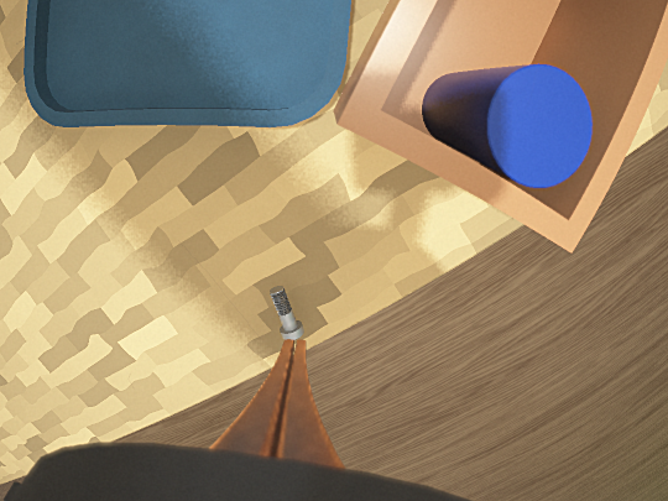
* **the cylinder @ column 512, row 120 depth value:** 3.7 inches
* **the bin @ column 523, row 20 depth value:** 5.9 inches
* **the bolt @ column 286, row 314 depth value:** 7.8 inches
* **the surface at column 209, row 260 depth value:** 7.8 inches
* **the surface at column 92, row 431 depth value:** 10.0 inches
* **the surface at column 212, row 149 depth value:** 6.9 inches
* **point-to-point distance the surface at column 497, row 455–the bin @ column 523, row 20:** 74.0 inches
